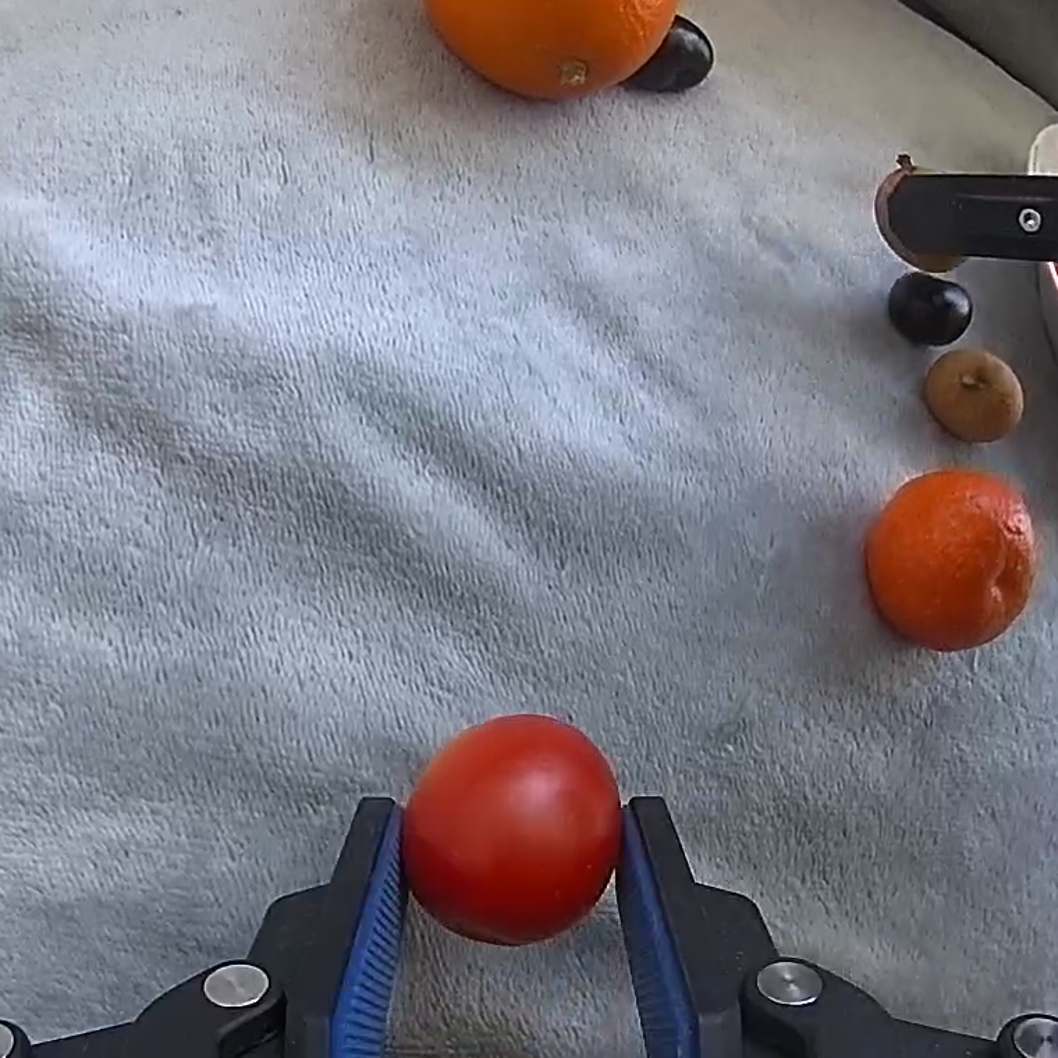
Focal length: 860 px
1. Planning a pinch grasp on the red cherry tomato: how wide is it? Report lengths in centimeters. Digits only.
2.8
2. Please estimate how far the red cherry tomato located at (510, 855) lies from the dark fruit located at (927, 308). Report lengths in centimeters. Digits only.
18.5
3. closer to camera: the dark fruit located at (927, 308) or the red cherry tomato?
red cherry tomato
